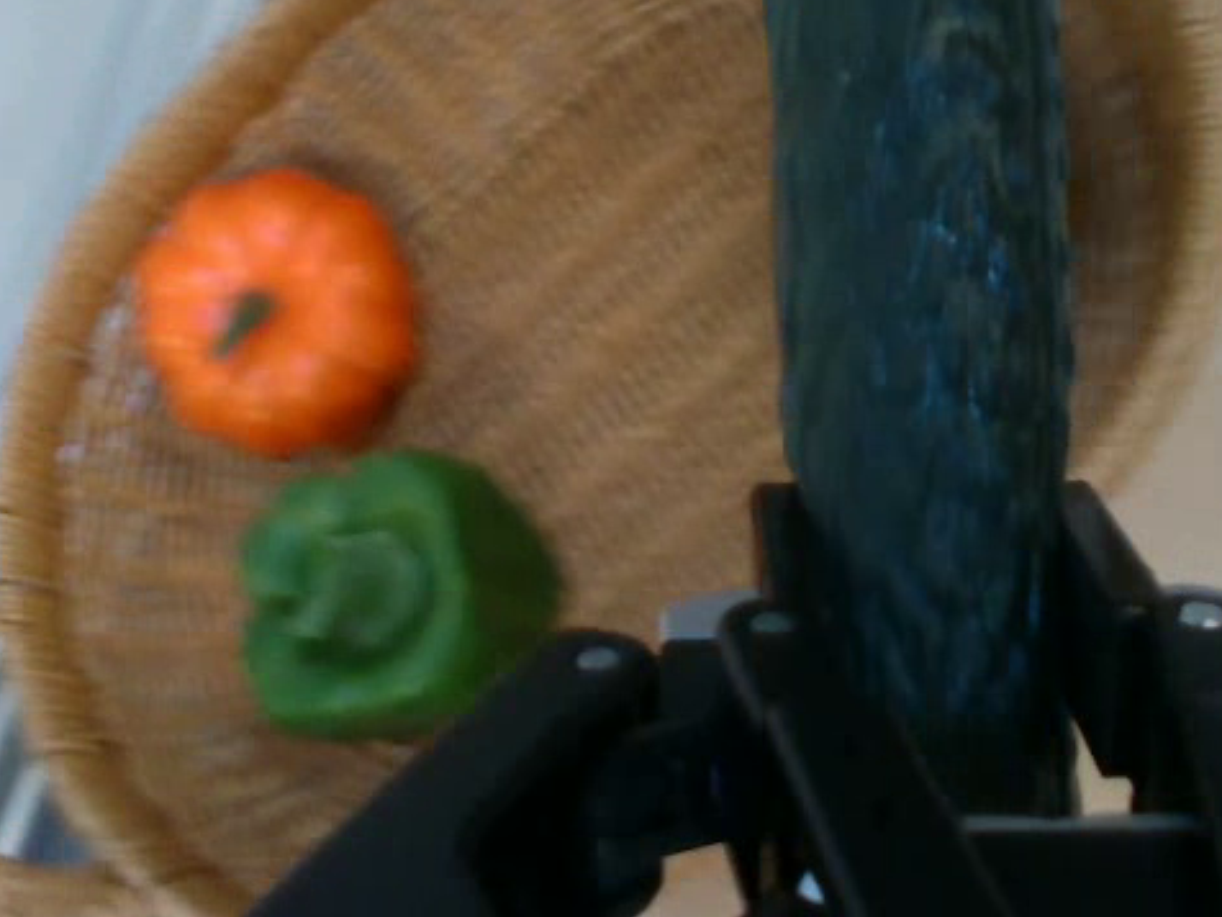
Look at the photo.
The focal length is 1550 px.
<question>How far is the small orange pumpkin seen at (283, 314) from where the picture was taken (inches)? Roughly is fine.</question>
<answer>approximately 17 in</answer>
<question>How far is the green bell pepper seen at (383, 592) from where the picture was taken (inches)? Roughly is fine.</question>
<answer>approximately 15 in</answer>
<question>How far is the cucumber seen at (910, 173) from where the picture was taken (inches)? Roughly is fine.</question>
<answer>approximately 6 in</answer>
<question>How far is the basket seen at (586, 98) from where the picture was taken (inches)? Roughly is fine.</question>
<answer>approximately 19 in</answer>
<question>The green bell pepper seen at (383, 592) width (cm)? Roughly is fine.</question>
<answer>approximately 8 cm</answer>
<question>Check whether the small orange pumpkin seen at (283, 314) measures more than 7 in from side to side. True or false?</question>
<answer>false</answer>
